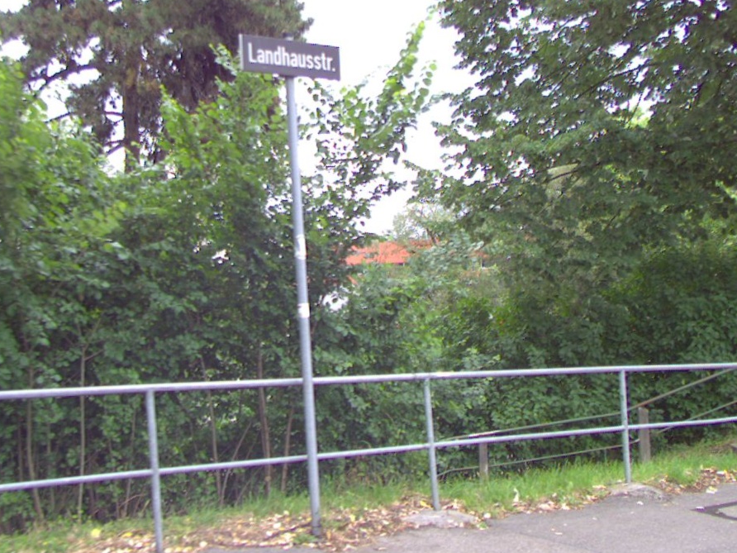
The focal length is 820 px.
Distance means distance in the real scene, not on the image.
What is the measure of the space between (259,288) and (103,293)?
4.07 ft

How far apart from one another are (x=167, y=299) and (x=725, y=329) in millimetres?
8951

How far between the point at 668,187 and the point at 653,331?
2491 mm

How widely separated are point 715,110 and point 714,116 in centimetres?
17

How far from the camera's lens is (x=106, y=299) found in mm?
6837

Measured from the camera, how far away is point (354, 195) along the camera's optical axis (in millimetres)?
6641

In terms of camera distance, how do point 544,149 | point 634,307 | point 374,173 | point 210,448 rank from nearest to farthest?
point 374,173 → point 210,448 → point 544,149 → point 634,307

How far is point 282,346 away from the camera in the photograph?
20.6 feet

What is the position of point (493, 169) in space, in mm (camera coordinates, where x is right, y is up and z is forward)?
(1658, 1396, 11824)

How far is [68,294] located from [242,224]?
147cm

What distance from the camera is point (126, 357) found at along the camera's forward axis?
682 cm

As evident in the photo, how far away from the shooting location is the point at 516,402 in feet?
38.4

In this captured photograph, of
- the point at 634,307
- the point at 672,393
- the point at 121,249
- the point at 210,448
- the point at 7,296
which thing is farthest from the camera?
the point at 634,307

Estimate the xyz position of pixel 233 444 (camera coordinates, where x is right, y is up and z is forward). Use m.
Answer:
(-1.40, -1.68, 8.35)

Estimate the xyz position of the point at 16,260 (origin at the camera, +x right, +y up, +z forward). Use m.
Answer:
(-2.36, 0.11, 5.23)

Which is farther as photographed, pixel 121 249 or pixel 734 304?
pixel 734 304

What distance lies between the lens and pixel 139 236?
6781mm

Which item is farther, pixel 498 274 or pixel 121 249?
pixel 498 274

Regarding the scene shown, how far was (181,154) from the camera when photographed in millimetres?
6439

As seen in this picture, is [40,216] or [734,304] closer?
[40,216]

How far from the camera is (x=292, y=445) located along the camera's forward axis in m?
6.76

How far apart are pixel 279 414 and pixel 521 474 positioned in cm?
669

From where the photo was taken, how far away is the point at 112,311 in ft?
20.5
